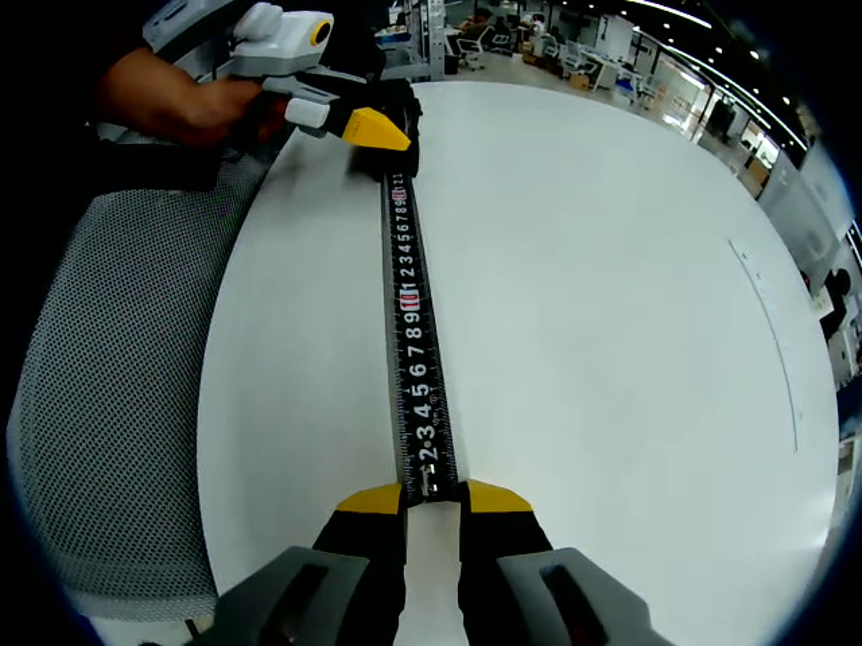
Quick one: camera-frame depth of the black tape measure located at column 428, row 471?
about 4.3 in

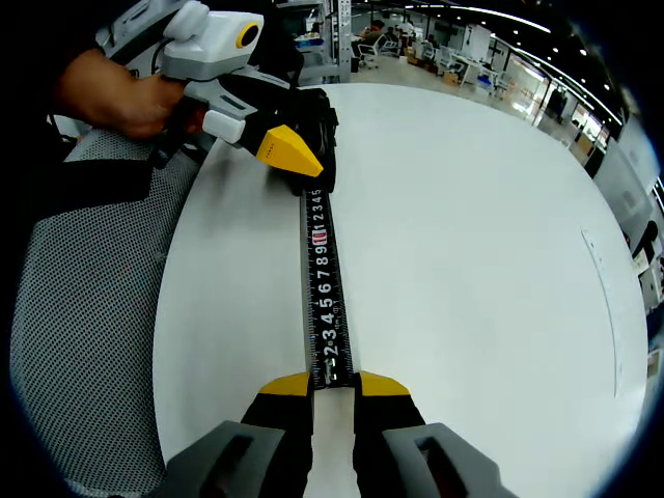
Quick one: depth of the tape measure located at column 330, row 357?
about 4.4 in

